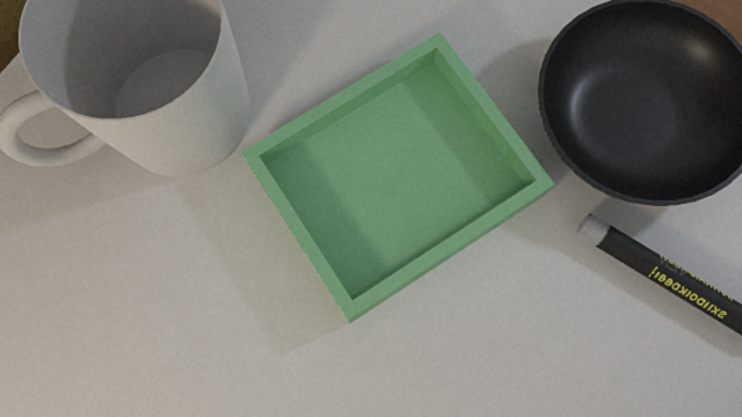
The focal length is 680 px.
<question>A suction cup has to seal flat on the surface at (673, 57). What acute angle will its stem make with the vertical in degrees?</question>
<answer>38°.</answer>
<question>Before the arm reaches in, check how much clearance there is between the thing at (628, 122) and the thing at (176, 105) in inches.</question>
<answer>6 in.</answer>
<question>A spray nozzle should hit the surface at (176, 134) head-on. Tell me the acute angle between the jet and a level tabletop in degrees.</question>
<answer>3°.</answer>
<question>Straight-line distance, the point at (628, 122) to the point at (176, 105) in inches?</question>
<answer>10 in.</answer>
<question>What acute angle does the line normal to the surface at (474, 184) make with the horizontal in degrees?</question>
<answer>90°.</answer>
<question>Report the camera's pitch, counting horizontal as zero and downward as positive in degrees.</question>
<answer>76°.</answer>
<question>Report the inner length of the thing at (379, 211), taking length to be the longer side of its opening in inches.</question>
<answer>5 in.</answer>
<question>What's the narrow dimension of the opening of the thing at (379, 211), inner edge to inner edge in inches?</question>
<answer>4 in.</answer>
